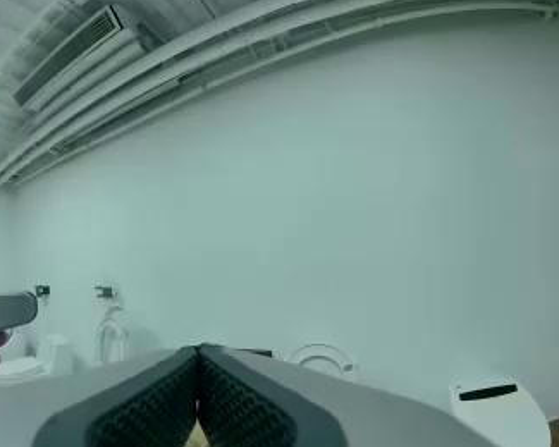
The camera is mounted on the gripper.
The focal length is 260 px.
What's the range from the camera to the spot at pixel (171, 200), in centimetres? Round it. 179
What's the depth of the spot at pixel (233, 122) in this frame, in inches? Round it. 69
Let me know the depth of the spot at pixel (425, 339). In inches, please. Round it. 52
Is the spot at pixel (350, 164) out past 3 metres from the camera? no
